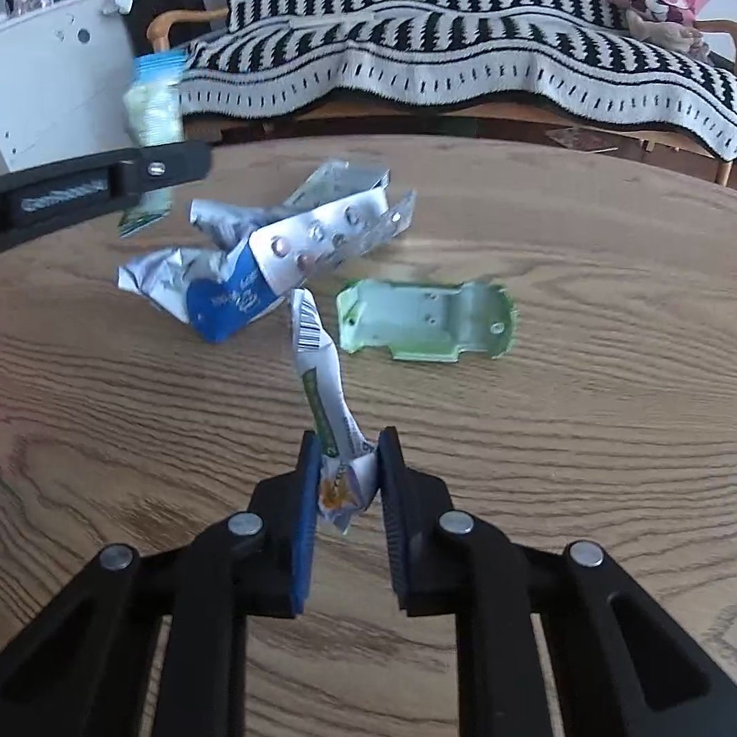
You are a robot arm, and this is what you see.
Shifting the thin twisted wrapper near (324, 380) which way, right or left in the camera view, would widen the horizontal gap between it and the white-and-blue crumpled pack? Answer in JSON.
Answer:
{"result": "right"}
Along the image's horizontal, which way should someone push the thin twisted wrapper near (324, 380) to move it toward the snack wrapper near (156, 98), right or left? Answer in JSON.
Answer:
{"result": "left"}
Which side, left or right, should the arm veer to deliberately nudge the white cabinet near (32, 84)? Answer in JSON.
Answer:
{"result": "left"}
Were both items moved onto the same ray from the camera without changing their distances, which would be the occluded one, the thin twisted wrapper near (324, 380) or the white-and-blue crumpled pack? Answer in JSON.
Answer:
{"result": "the white-and-blue crumpled pack"}
